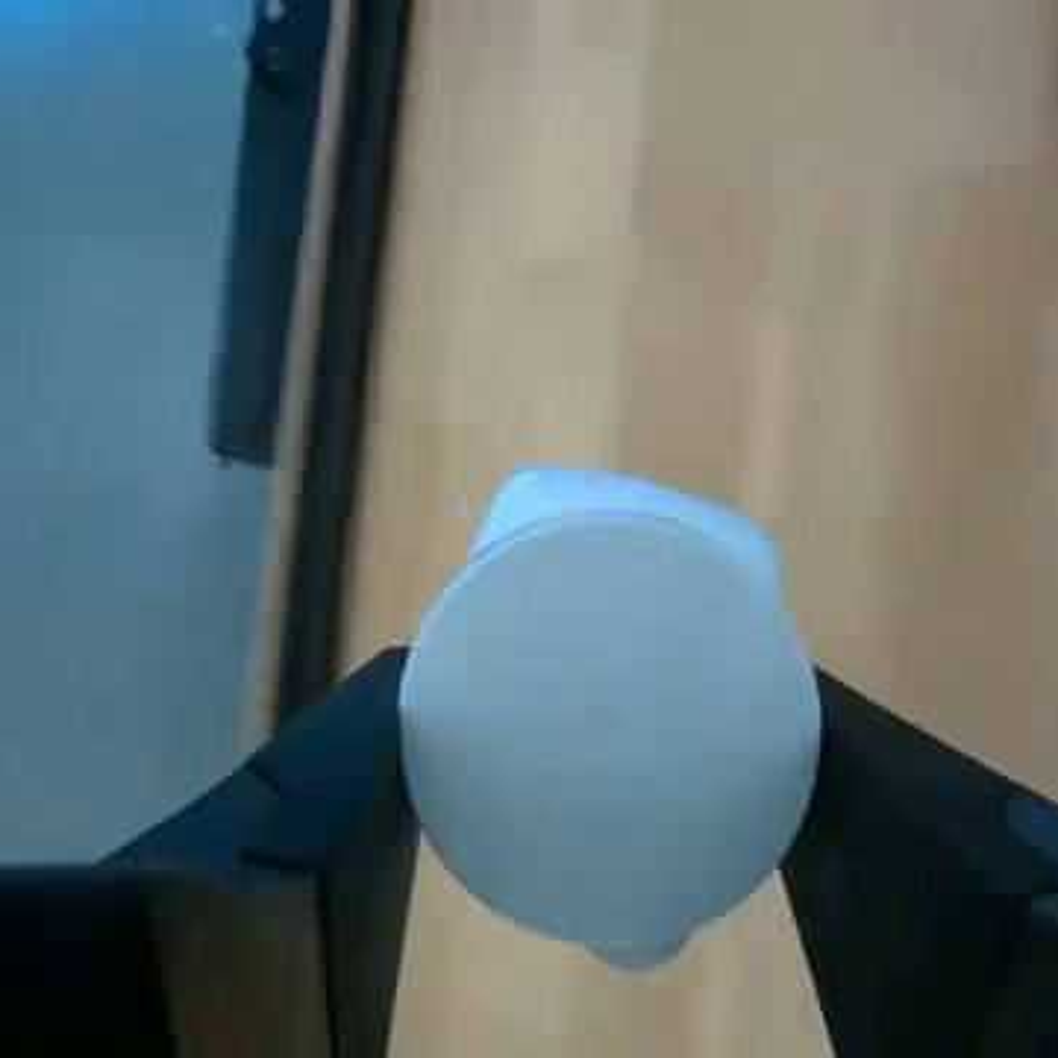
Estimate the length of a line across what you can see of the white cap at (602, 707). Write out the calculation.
True span ≈ 3.8 cm
Edge pixels: (421, 631), (809, 794)
Span in the image = √((809 − 421)² + (794 − 631)²) = 421 px
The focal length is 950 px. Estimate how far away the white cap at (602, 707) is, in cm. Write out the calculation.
Distance from the camera = focal length × true span / span in the image = 950 × 3.8 / 421 = 8.6 cm
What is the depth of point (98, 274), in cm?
143.9
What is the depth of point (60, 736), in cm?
136.0
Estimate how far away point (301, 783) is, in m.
0.07
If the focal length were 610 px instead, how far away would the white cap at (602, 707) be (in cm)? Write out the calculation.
Distance from the camera = focal length × true span / span in the image = 610 × 3.8 / 421 = 5.5 cm
